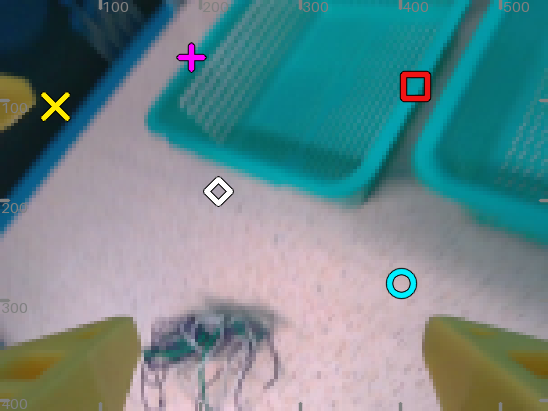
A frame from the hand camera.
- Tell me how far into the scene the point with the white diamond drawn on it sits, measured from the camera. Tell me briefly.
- Approximately 41.5 centimeters.
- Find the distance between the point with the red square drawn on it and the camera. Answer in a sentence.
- The camera is 24.6 centimeters from the point with the red square drawn on it.
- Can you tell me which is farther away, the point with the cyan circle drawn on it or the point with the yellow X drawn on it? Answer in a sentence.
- That's the point with the yellow X drawn on it.
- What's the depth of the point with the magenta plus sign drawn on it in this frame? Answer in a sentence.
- Its depth is about 37.9 centimeters.
